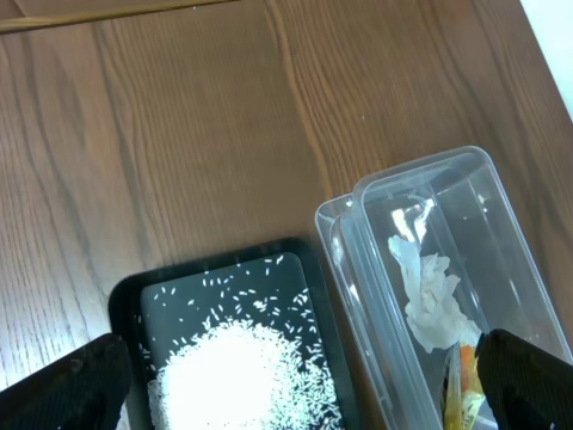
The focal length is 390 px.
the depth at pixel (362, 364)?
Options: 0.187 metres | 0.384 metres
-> 0.384 metres
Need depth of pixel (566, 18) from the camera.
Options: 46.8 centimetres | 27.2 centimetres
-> 46.8 centimetres
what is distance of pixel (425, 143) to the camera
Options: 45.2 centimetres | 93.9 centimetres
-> 45.2 centimetres
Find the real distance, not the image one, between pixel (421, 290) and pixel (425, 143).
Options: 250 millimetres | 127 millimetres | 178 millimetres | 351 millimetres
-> 178 millimetres
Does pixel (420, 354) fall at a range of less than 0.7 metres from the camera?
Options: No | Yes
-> Yes
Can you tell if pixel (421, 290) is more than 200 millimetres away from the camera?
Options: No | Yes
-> Yes
